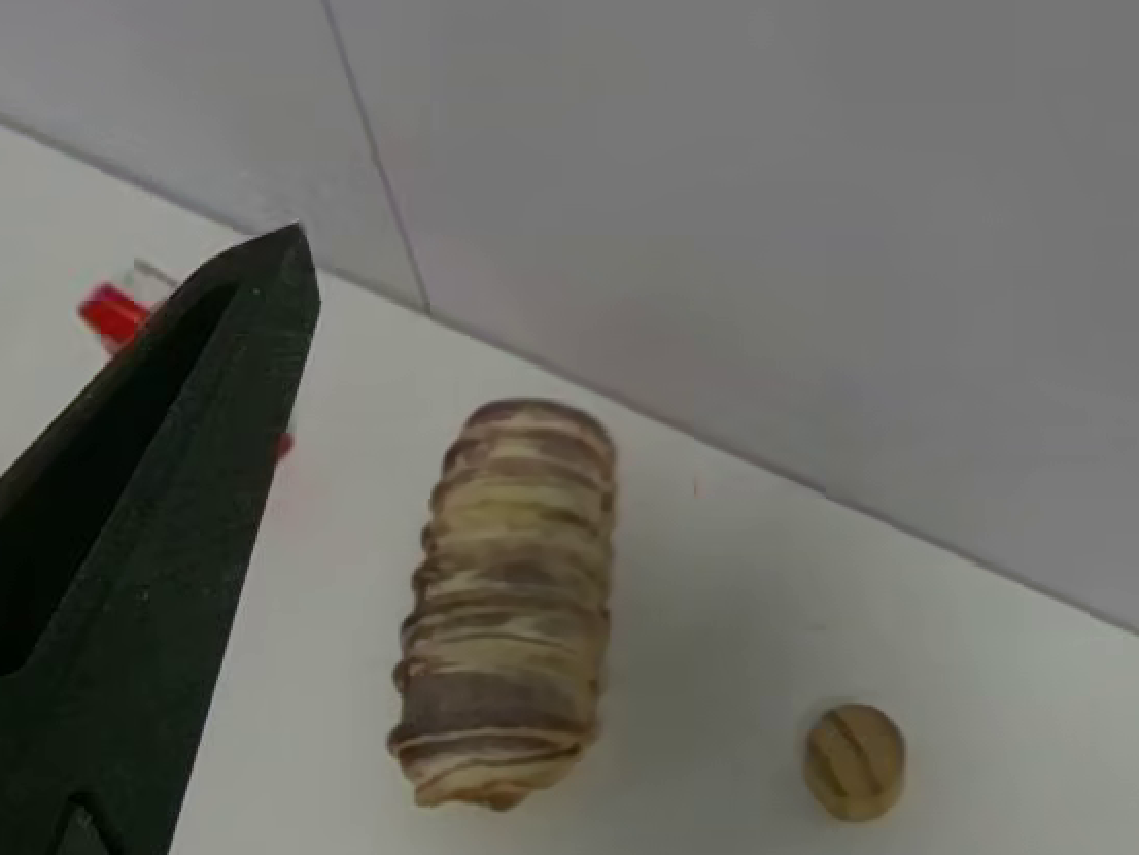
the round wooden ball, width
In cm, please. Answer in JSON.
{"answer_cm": 3.2}

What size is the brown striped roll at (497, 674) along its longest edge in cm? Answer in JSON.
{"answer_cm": 14.5}

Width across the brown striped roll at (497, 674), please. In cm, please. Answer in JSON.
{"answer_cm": 6.7}

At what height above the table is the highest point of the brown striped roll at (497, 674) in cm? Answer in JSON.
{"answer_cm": 4.3}

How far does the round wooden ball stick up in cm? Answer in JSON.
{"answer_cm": 2.6}

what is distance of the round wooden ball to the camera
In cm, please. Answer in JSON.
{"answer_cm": 42.7}

